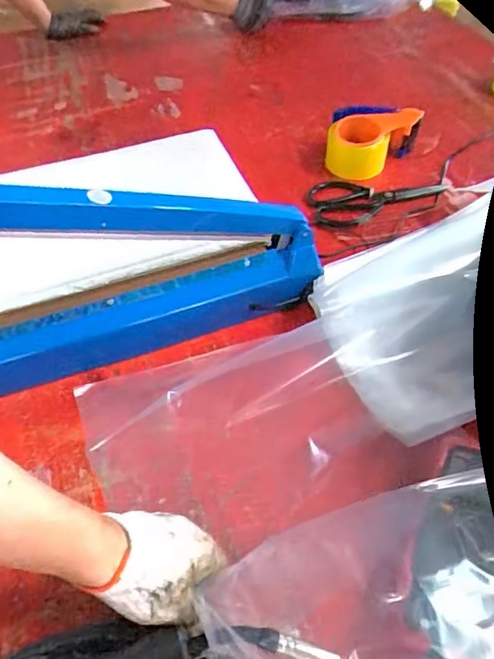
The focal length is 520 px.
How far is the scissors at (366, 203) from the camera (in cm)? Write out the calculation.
Opposite edges: (306, 193), (442, 193)
True size across the view ≈ 21.9 cm
Size in the image = 442 - 306 = 136 px
Depth = focal length * true size / size in the image = 520 * 21.9 / 136 = 83.7 cm
